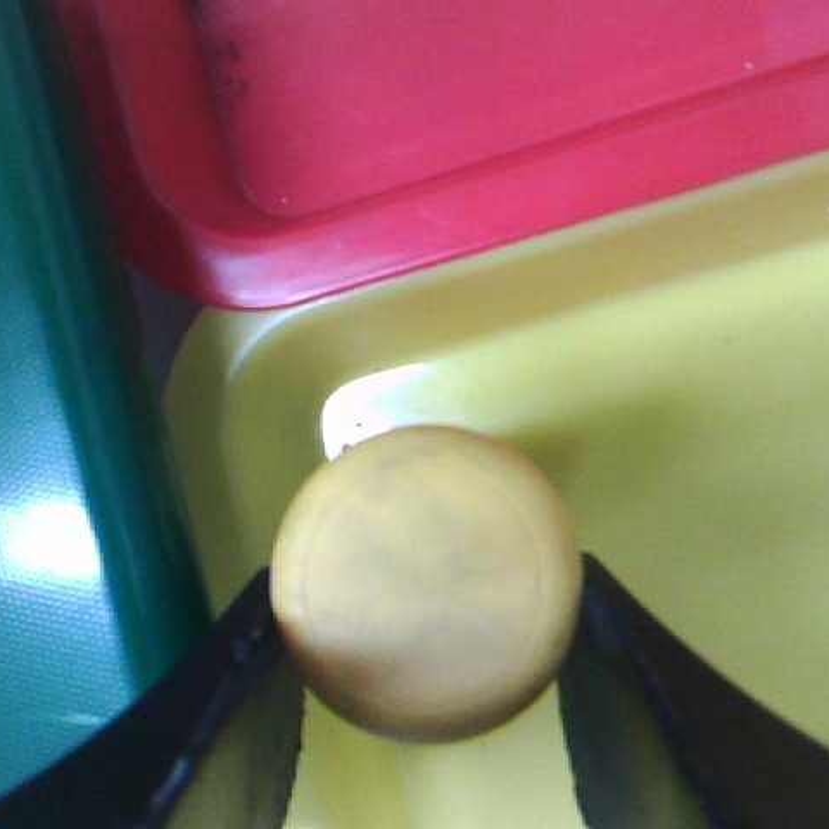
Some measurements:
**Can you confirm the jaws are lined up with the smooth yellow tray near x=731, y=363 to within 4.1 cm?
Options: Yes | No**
No

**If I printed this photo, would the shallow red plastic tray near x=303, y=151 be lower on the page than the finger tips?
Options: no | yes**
no

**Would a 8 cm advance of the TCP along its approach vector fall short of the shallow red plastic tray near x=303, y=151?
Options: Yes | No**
Yes

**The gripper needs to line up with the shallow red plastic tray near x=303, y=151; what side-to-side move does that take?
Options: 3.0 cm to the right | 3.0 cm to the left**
3.0 cm to the left

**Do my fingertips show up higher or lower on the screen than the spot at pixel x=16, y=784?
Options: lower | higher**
higher

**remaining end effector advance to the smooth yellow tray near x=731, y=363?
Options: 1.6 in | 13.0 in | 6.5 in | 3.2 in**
3.2 in

